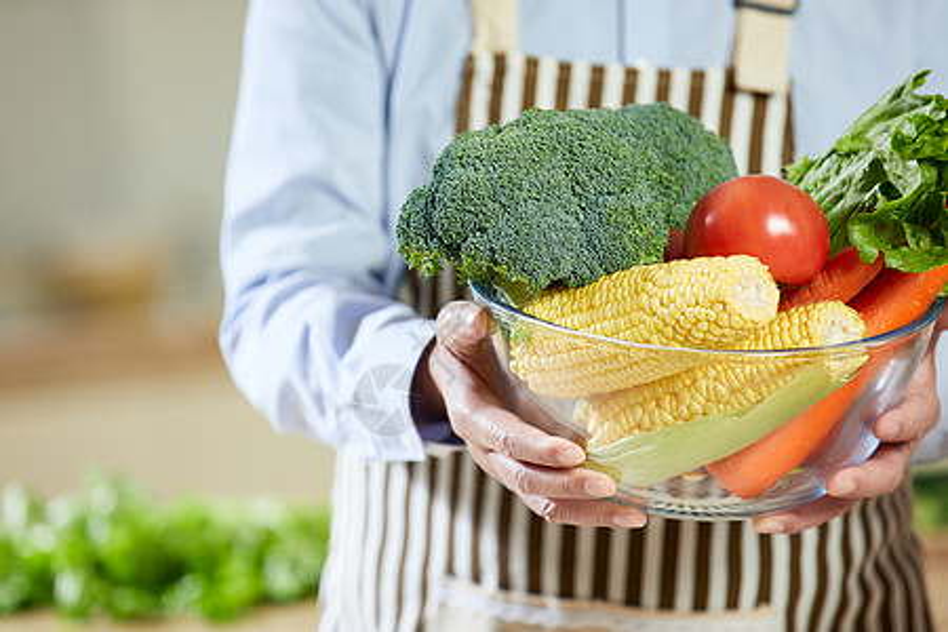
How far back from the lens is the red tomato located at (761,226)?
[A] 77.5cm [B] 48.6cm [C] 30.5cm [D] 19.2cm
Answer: A
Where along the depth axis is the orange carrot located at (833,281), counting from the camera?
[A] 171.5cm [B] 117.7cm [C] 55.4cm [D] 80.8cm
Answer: D
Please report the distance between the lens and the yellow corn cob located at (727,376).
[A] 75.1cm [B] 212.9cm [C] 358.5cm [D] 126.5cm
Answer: A
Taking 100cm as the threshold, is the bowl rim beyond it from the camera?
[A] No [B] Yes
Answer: A
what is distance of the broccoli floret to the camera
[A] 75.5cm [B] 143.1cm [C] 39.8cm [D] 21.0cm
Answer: A
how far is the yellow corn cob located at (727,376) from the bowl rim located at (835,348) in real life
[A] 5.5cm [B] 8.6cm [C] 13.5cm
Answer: A
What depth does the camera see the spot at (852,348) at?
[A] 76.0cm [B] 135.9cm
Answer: A
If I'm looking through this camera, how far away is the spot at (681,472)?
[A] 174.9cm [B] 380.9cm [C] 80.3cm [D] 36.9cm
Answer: C
